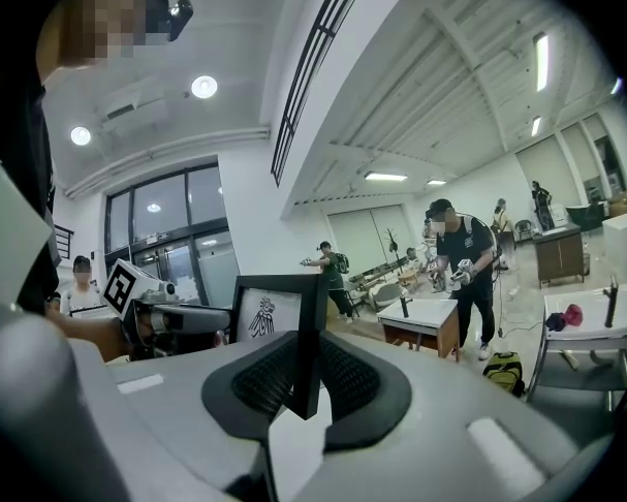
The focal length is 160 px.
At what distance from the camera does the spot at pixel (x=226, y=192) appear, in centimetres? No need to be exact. 328 centimetres.
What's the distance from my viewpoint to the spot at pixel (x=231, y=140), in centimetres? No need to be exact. 328 centimetres.
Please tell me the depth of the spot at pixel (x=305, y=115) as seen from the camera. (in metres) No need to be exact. 1.50 metres.
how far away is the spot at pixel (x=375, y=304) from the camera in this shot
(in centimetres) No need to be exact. 251 centimetres.
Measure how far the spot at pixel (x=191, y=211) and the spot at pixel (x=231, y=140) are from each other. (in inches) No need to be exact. 83 inches.
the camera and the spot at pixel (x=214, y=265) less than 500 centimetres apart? Yes.
